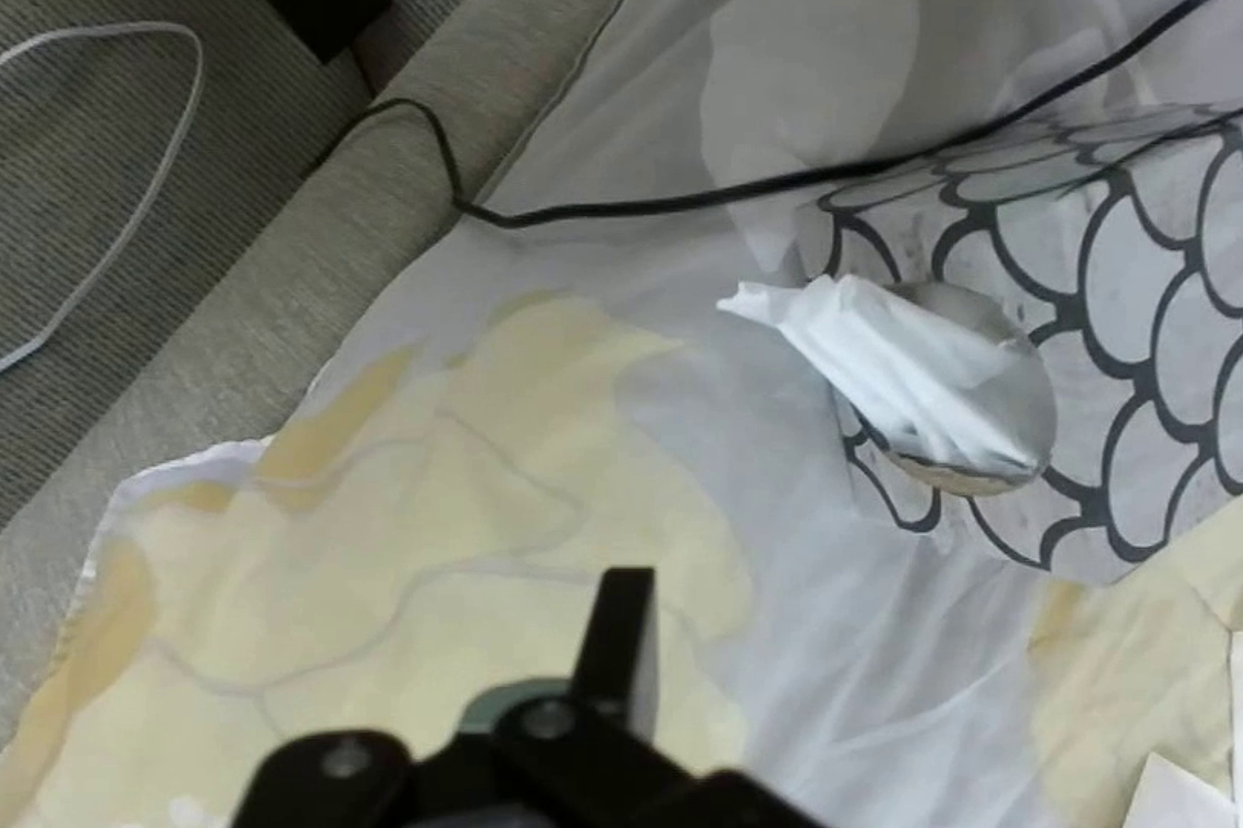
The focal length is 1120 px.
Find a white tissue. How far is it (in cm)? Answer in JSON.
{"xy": [912, 364], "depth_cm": 30.8}
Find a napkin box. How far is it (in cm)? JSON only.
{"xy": [1179, 299], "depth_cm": 31.2}
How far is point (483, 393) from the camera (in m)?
0.402
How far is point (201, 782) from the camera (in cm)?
37.1
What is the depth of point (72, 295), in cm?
87.5
